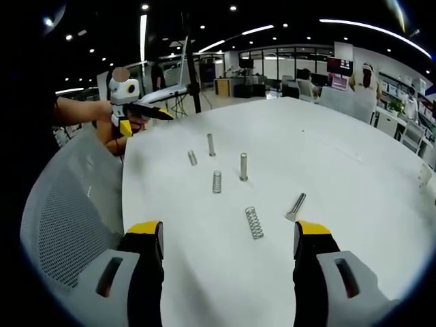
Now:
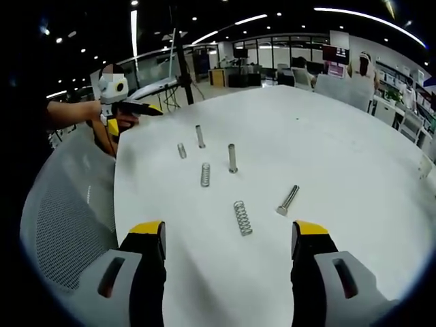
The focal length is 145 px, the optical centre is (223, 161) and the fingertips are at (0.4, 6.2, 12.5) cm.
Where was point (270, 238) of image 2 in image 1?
[279, 242]
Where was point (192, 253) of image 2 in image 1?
[201, 256]
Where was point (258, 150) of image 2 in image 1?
[267, 160]
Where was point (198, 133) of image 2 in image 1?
[209, 142]
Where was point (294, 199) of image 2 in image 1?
[301, 206]
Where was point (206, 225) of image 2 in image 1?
[218, 229]
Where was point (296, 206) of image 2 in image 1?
[303, 212]
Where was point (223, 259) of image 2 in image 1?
[234, 262]
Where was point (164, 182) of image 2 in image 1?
[175, 188]
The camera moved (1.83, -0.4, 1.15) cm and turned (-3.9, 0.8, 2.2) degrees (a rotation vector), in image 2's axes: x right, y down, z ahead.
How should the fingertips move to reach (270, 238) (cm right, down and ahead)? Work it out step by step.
Same point in image 1: (279, 242)
Lens distortion: too large to triangulate
Depth by eye ≈ 16.5 cm
Right of the camera ≈ 6.2 cm
Down from the camera ≈ 10.3 cm
Offset = (right, down, depth) - fingertips = (6.2, 10.3, 16.5) - (0.4, 6.2, 12.5) = (5.8, 4.1, 4.0) cm
If I closed now, would that point be between the fingertips? no
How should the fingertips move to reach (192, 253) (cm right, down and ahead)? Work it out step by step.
Same point in image 1: (201, 256)
Lens distortion: too large to triangulate
Depth by eye ≈ 16.0 cm
Right of the camera ≈ -4.1 cm
Down from the camera ≈ 12.1 cm
Offset = (right, down, depth) - fingertips = (-4.1, 12.1, 16.0) - (0.4, 6.2, 12.5) = (-4.5, 5.9, 3.5) cm
If I closed now, would that point be between the fingertips? no
